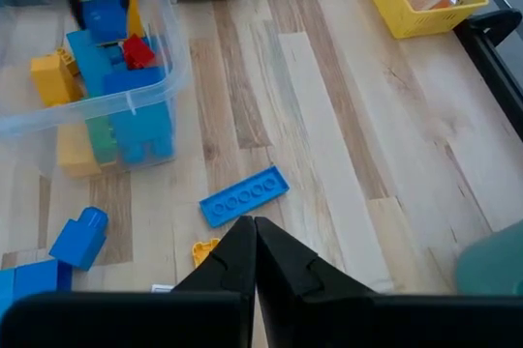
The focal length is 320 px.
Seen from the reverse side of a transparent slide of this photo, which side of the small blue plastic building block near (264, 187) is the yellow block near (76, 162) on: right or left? right
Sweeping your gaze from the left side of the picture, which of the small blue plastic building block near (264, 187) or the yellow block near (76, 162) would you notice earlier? the yellow block
